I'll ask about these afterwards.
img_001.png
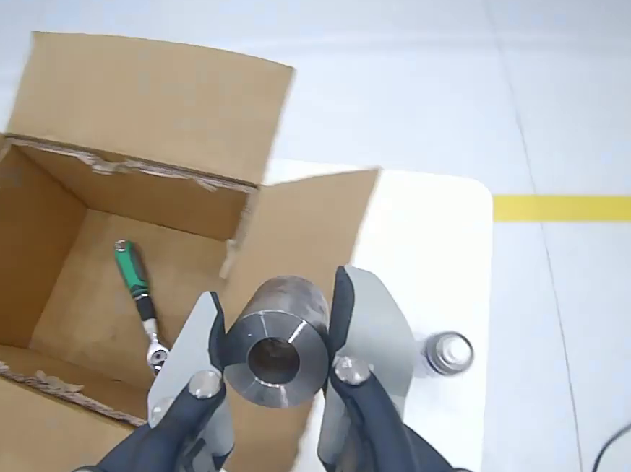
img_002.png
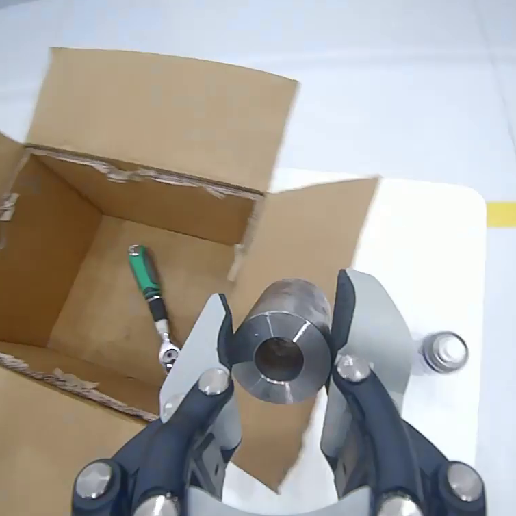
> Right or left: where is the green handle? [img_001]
left
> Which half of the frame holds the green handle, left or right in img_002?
left
